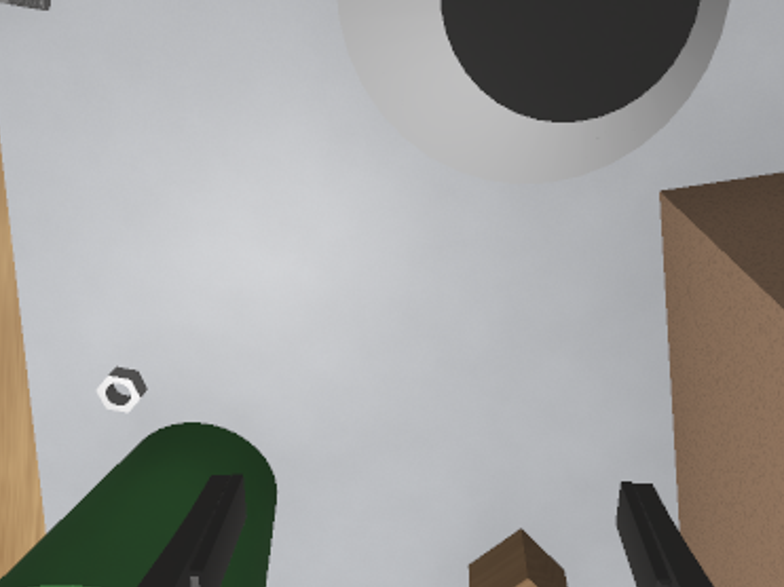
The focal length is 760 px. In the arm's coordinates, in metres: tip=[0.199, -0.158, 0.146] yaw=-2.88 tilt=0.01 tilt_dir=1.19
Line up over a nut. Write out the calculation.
Nut: at (119, 400)
Where the gripper would land: (439, 276)
Gap right in the image: about -0.107 m
Gap up in the image: about -0.046 m
Image right, in the arm's axes = (cos(yaw), sin(yaw)) = (cos(-2.88), sin(-2.88)) = (-0.966, -0.259)
Image up, in the arm's axes = (-sin(yaw), cos(yaw)) = (0.259, -0.966)
Move = gap right * image right + gap up * image up = -0.107 * (-0.966, -0.259) + (-0.046) * (0.259, -0.966) = (0.091, 0.072) m
Goal = tip + move = (0.199, -0.158) + (0.091, 0.072) = (0.290, -0.086) m
Length of the move = sqrt(0.091^2 + 0.072^2) = 0.116 m
Already lined up (within 0.02 m)? 0.116 >= 0.02, so no
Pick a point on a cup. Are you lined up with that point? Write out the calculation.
Cup: at (108, 562)
Where the gripper would land: (439, 276)
Gap right in the image: about -0.079 m
Gap up in the image: about -0.046 m
Image right, in the arm's axes = (cos(yaw), sin(yaw)) = (cos(-2.88), sin(-2.88)) = (-0.966, -0.259)
Image up, in the arm's axes = (-sin(yaw), cos(yaw)) = (0.259, -0.966)
Move = gap right * image right + gap up * image up = -0.079 * (-0.966, -0.259) + (-0.046) * (0.259, -0.966) = (0.064, 0.065) m
Goal = tip + move = (0.199, -0.158) + (0.064, 0.065) = (0.263, -0.093) m
Length of the move = sqrt(0.064^2 + 0.065^2) = 0.091 m
Lined up (within 0.02 m)? 0.091 >= 0.02, so no
